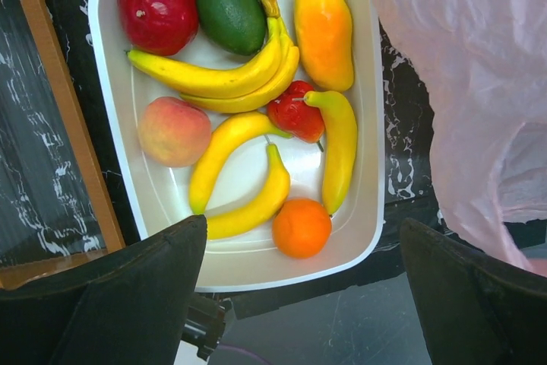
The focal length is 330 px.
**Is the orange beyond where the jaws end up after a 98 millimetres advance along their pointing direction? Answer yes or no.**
yes

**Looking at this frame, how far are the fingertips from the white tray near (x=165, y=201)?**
That's about 307 millimetres.

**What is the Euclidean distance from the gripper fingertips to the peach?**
232 millimetres in a straight line.

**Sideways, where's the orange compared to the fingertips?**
I'd say 5 millimetres left.

